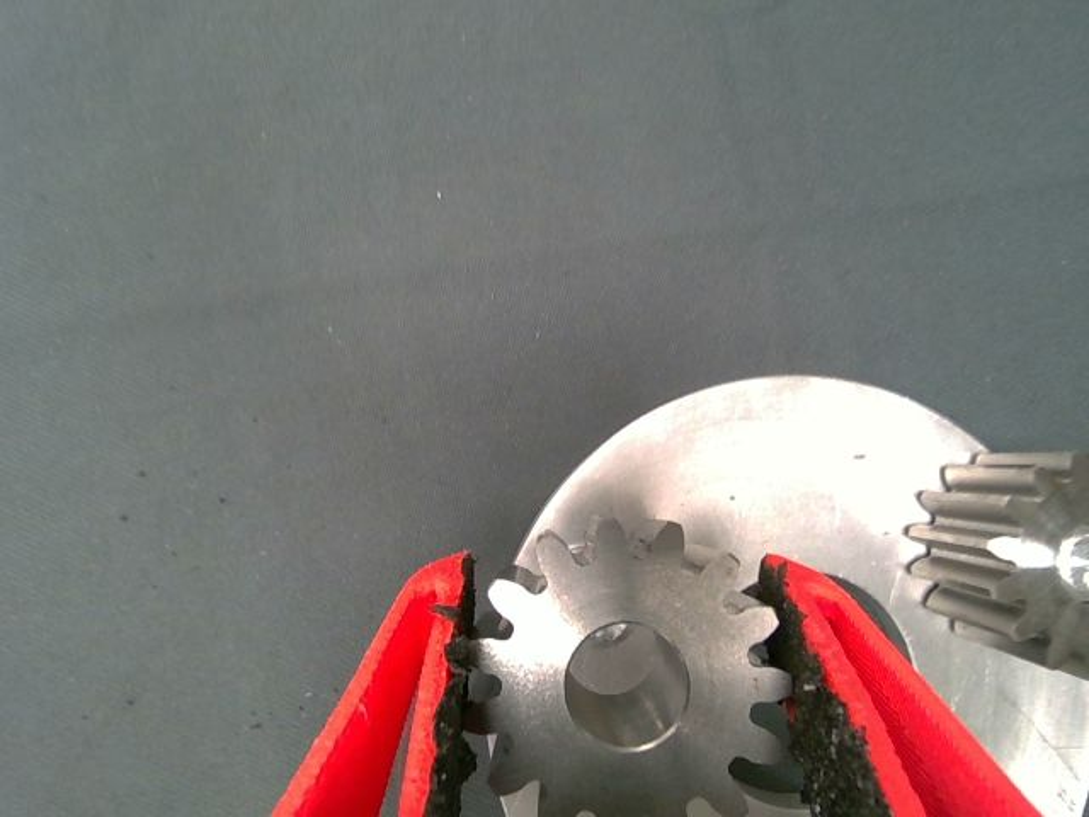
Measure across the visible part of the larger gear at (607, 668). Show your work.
Real size ≈ 3.5 cm
Edge pixels: (478, 668), (771, 668)
Size in pixels = 771 − 478 = 293 px
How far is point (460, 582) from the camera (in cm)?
8.6
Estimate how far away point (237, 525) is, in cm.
14.7
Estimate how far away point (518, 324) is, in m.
0.15
